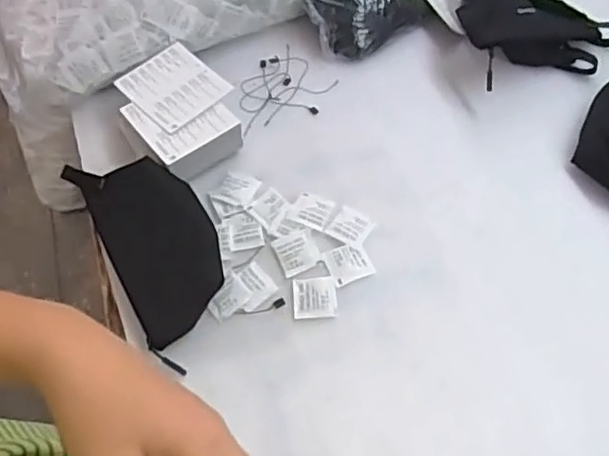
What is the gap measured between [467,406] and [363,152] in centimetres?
29.3

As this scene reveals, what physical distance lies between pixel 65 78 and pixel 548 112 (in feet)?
1.815

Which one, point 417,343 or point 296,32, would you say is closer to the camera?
point 417,343

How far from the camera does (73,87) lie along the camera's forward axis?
2.380 feet

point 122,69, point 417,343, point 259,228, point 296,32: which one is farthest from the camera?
point 296,32

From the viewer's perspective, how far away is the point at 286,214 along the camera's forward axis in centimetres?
66.0

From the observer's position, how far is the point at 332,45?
0.776 m

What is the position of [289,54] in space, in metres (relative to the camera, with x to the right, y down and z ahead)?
(-0.019, -0.216, 0.786)

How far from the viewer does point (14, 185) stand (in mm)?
1628

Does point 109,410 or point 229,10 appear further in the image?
point 229,10

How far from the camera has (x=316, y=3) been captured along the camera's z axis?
0.751 metres

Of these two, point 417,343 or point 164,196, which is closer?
point 417,343

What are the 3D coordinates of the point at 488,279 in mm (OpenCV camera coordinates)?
(178, 50, 617)

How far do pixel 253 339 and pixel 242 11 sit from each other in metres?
0.395

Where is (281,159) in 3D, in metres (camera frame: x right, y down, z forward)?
(-0.025, -0.075, 0.701)

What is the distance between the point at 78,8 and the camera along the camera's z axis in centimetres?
71.9

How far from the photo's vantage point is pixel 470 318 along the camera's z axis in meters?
0.595

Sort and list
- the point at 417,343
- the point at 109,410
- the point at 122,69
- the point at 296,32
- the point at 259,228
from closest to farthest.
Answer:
the point at 109,410, the point at 417,343, the point at 259,228, the point at 122,69, the point at 296,32

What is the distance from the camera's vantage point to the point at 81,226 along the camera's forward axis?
5.356 ft

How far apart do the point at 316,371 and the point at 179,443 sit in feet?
0.898

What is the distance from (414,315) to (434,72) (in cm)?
32.6

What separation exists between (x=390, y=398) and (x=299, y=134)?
311mm

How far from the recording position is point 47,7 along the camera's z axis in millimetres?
745
